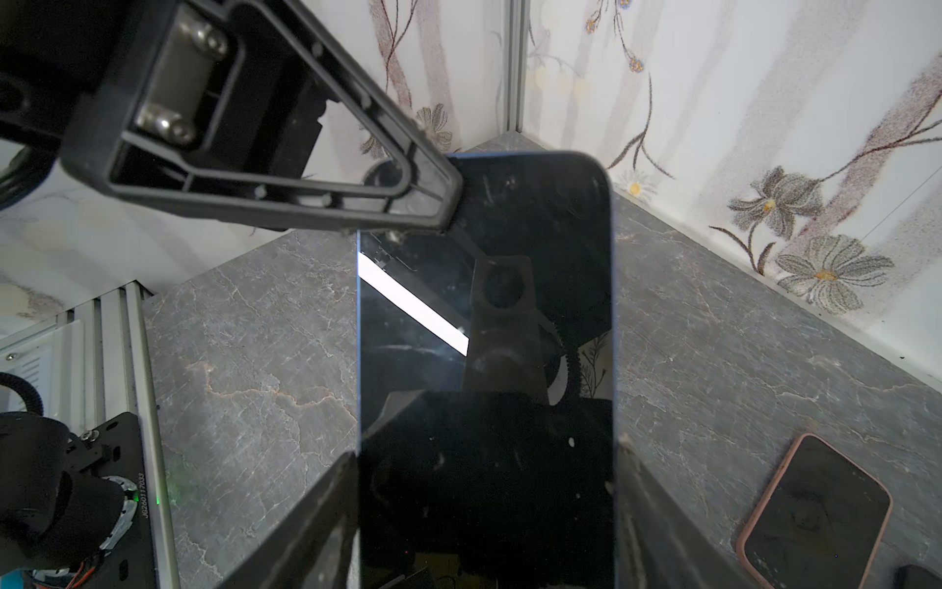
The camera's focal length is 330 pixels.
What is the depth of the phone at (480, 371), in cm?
8.9
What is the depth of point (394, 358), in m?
0.092
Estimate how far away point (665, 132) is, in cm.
52.8
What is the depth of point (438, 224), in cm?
8.9
